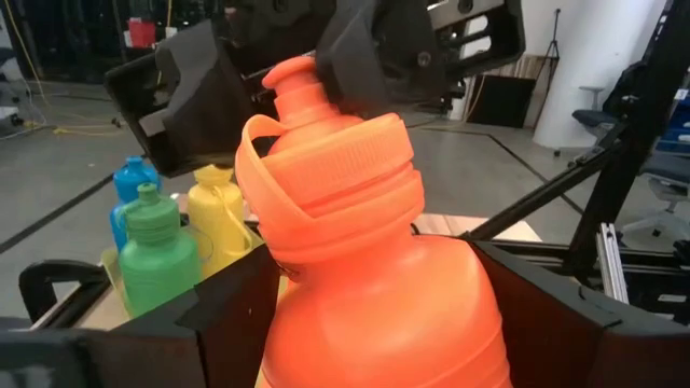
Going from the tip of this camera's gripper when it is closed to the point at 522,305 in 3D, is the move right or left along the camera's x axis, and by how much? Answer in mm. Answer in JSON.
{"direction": "right", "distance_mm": 30}

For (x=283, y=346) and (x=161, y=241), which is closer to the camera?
(x=283, y=346)

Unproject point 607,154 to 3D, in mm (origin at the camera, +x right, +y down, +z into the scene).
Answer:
(381, -63, 506)

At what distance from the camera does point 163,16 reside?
3.815 m

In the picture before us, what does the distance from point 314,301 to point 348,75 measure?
0.056m

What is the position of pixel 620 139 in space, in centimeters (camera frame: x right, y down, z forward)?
(39.1, -8.3, 49.4)

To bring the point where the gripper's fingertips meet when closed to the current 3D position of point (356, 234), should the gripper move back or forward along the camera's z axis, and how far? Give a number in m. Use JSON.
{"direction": "back", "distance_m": 0.029}

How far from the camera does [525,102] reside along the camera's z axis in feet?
14.184

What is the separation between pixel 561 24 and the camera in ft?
11.890

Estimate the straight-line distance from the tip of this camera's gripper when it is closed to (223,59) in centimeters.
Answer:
9.4

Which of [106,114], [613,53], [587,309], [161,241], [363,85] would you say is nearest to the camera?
[587,309]

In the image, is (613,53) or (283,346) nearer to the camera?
(283,346)

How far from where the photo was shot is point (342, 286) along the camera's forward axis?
0.084m

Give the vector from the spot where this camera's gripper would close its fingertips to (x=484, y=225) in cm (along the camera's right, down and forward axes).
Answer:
(21.1, 2.6, 45.3)

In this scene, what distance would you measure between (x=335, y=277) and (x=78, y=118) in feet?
15.761

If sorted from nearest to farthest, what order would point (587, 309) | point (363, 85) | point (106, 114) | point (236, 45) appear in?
point (587, 309) → point (363, 85) → point (236, 45) → point (106, 114)

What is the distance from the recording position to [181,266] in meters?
0.343

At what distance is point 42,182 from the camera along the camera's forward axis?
250.2 cm

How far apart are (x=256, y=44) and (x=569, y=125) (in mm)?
4257

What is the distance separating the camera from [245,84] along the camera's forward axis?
0.493 ft

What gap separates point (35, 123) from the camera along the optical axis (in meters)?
3.516

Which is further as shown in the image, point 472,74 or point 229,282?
point 472,74

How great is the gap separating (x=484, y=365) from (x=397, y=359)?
22mm

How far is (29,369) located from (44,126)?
4.649 m

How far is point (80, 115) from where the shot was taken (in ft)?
12.619

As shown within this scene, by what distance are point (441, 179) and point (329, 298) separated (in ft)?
10.146

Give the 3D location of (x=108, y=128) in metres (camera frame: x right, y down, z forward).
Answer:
(-2.480, -0.715, 3.586)
